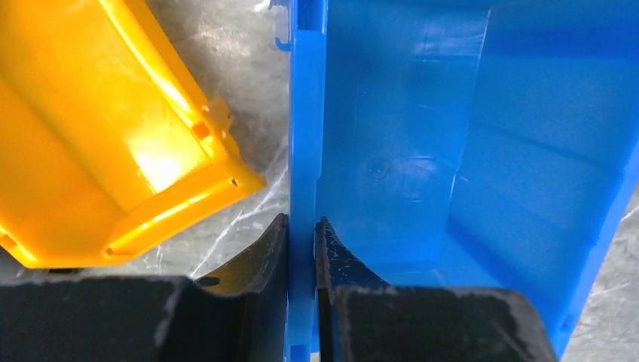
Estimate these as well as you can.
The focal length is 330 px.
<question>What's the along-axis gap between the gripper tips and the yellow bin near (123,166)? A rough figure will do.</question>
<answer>7cm</answer>
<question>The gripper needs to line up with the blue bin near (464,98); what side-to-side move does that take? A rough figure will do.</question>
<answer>right: 11cm</answer>
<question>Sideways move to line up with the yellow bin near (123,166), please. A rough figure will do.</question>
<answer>left: 13cm</answer>
